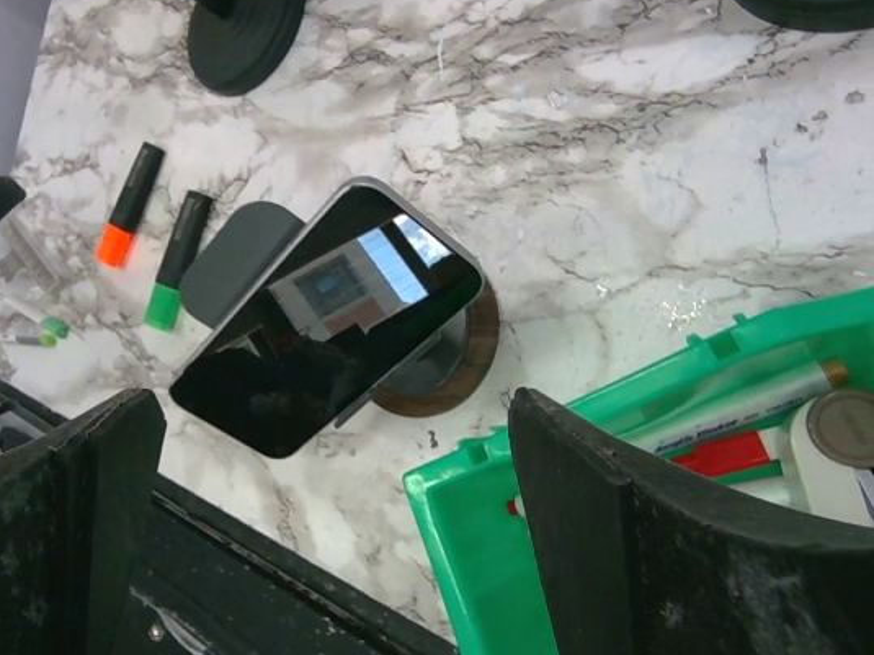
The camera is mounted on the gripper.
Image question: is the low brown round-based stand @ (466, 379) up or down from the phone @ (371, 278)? Down
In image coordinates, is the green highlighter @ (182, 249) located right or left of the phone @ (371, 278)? Left
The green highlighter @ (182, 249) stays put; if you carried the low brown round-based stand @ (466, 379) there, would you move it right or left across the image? Left
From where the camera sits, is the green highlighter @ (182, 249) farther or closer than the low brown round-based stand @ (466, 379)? Farther
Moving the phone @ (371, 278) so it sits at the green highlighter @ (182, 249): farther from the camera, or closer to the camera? Farther
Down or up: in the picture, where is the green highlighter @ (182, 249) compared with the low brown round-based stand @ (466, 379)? Up
